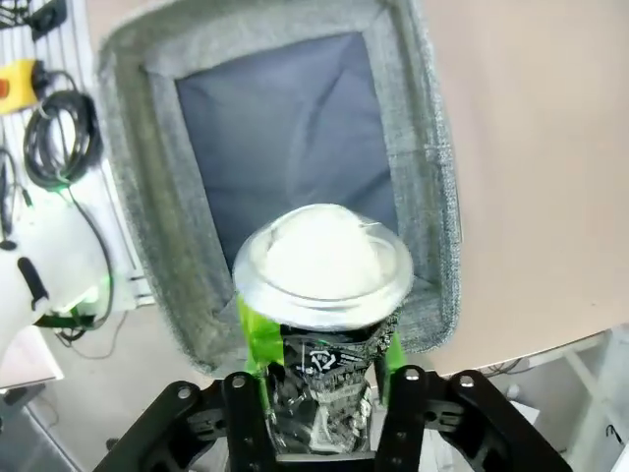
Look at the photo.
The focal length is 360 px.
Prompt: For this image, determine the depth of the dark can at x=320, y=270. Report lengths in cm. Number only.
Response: 10.6

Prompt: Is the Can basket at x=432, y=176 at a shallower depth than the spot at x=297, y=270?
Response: No.

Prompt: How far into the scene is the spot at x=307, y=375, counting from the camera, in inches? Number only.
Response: 4.5

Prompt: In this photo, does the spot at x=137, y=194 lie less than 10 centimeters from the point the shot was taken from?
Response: No.

